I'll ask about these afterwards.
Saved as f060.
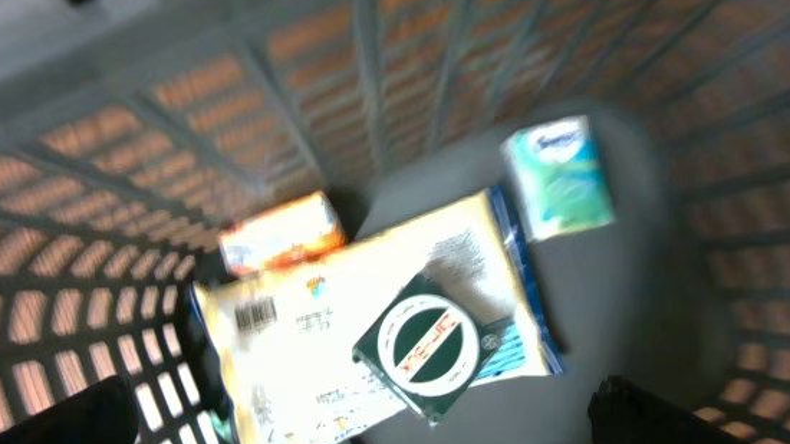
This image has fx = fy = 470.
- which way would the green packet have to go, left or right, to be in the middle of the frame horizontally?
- left
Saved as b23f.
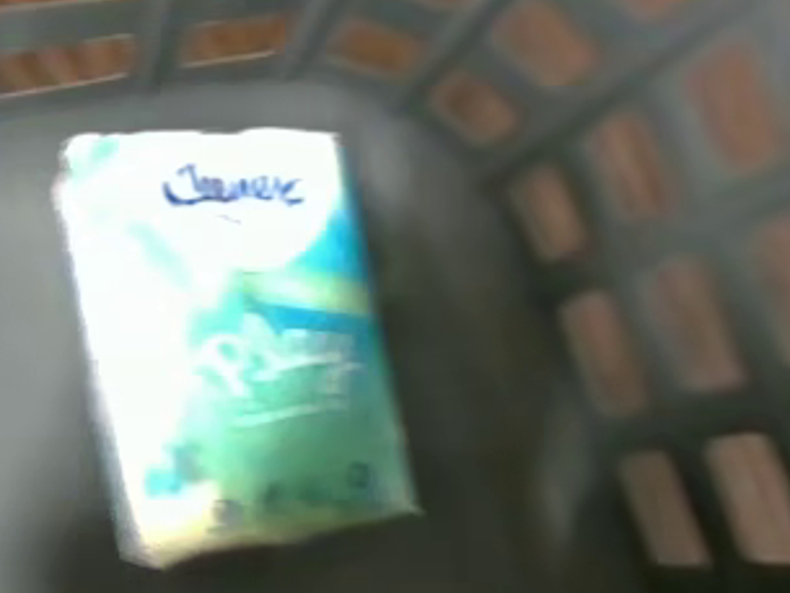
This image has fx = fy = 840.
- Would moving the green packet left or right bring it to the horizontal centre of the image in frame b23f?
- right
